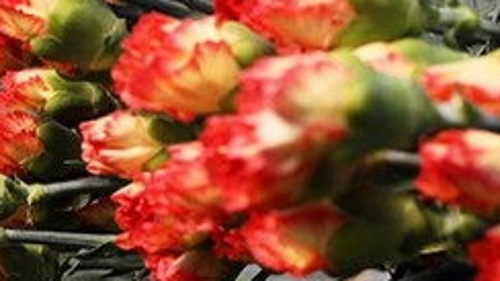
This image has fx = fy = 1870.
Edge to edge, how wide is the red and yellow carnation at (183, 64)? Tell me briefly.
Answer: Roughly 0.024 m.
